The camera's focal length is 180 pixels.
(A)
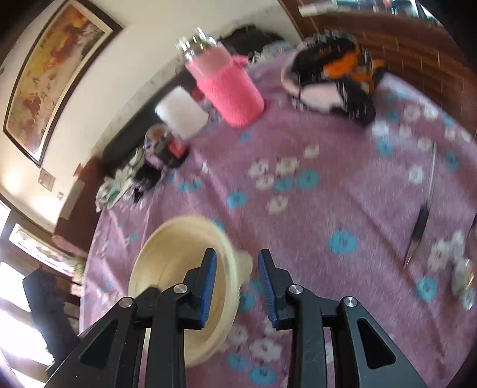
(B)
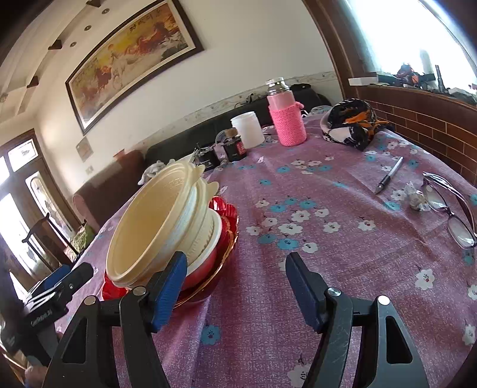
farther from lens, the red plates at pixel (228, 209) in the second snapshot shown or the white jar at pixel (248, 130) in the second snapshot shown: the white jar
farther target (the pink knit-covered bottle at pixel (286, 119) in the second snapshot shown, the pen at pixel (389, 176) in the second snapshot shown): the pink knit-covered bottle
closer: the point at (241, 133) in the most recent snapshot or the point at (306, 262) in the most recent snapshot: the point at (306, 262) in the most recent snapshot
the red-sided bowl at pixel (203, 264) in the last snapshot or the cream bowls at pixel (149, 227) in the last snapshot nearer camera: the red-sided bowl
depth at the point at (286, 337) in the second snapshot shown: 0.115 m
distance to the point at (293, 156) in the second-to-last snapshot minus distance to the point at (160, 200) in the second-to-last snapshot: -0.120 m
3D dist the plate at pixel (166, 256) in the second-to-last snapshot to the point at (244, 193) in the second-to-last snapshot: 0.118 m
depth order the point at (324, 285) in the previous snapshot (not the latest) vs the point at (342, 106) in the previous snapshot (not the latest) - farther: the point at (342, 106) in the previous snapshot (not the latest)
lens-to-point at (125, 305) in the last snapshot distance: 0.061 m
